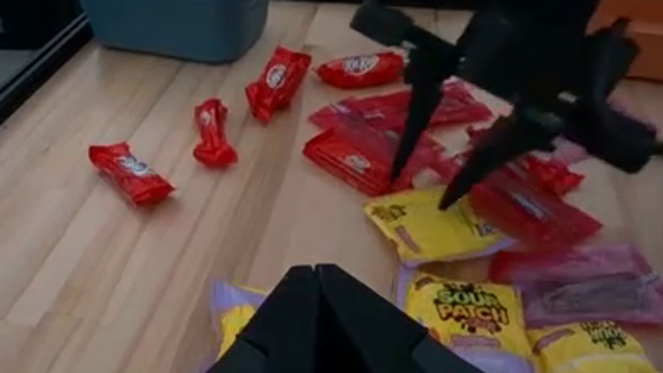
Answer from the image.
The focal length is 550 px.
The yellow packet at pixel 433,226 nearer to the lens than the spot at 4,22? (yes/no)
Yes
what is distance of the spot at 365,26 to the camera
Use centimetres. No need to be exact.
Somewhere near 32 cm.
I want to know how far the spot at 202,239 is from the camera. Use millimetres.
Maybe 378 mm.
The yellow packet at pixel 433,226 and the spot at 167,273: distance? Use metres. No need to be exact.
Roughly 0.18 m.
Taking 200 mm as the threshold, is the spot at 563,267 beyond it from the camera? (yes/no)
Yes
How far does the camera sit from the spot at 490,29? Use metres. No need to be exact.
Roughly 0.31 m from the viewpoint.
